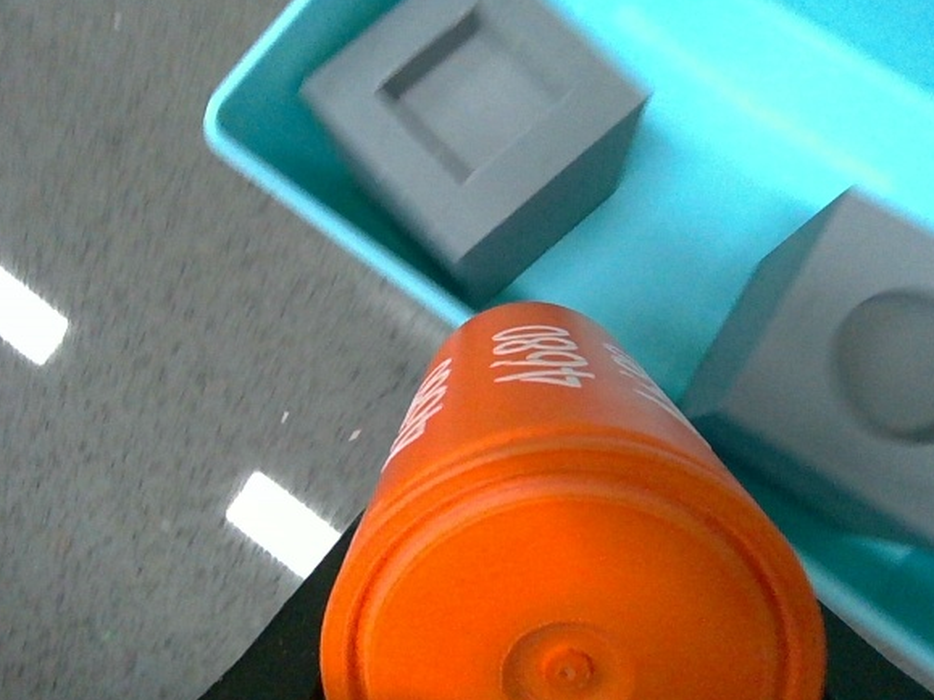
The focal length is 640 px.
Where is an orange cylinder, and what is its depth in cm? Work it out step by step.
Position in the image: (578, 620)
Opposite edges: (360, 525), (775, 525)
Span in the image = 775 - 360 = 415 px
True span ≈ 3.8 cm
Depth = focal length · true span / span in the image = 640 · 3.8 / 415 = 5.9 cm
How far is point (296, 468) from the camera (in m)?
0.296
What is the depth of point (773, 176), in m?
0.295
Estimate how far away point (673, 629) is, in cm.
5.8
